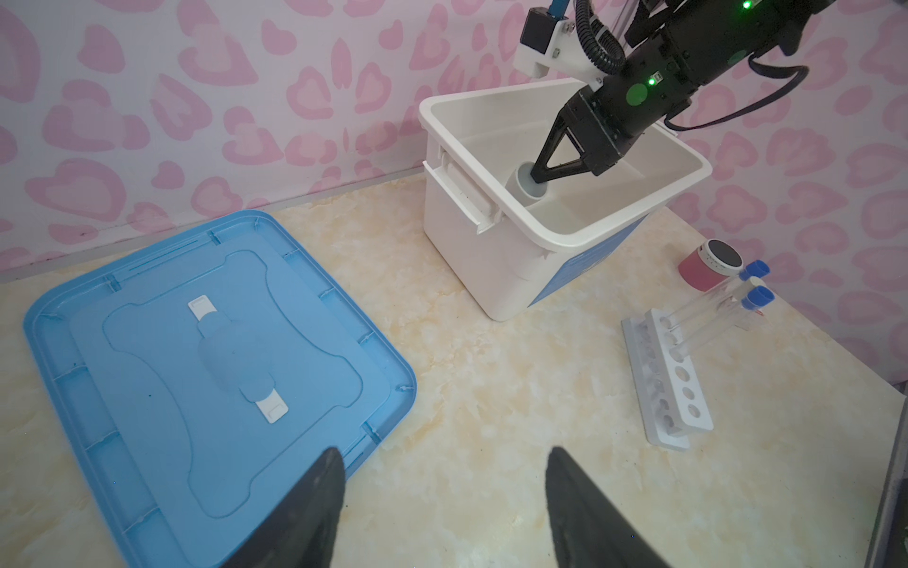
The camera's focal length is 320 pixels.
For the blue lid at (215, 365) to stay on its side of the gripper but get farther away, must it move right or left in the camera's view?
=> Left
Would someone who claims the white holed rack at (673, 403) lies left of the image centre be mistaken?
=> Yes
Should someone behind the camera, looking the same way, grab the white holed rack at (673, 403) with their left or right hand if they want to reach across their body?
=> Left
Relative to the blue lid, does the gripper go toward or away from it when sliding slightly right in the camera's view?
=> Away from
